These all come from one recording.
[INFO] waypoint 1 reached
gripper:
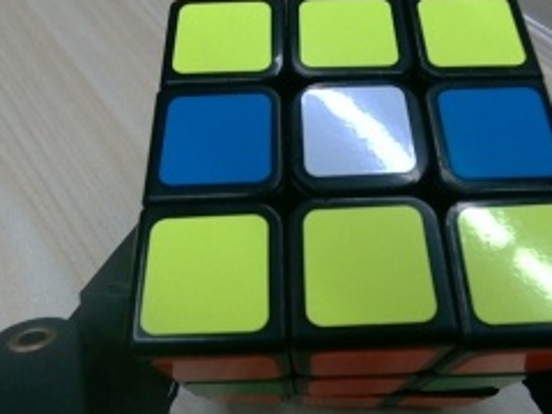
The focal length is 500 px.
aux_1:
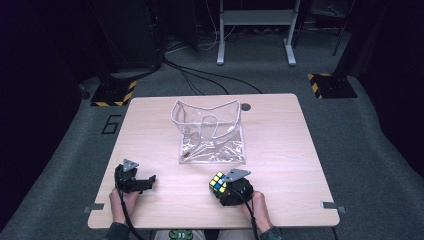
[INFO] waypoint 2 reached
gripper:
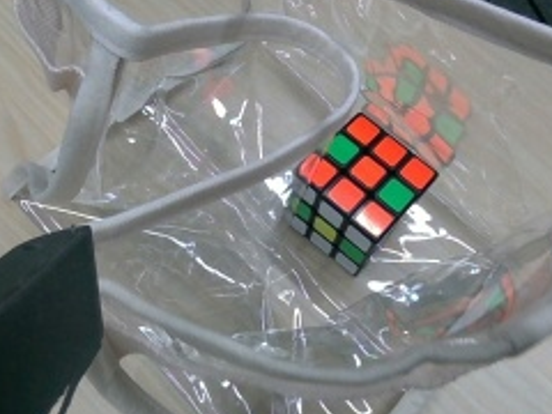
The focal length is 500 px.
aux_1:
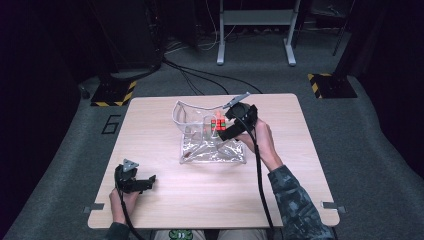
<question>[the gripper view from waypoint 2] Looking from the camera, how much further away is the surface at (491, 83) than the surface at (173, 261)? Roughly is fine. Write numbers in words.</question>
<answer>eight centimetres</answer>
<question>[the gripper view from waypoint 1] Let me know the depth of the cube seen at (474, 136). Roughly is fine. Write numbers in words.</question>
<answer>seven centimetres</answer>
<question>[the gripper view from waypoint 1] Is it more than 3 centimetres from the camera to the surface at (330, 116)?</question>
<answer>yes</answer>
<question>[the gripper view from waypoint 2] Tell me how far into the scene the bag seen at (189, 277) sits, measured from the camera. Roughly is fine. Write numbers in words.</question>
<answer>twenty-nine centimetres</answer>
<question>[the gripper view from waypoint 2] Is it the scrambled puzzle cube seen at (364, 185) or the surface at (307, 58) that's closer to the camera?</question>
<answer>the scrambled puzzle cube seen at (364, 185)</answer>
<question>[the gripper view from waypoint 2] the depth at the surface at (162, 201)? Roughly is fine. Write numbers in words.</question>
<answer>twenty-nine centimetres</answer>
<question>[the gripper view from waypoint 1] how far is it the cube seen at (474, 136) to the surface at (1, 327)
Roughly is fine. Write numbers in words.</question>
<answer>twelve centimetres</answer>
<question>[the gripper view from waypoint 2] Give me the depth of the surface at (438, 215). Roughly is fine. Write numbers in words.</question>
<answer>thirty-two centimetres</answer>
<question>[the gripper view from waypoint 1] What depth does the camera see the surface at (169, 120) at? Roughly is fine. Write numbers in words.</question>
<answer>eight centimetres</answer>
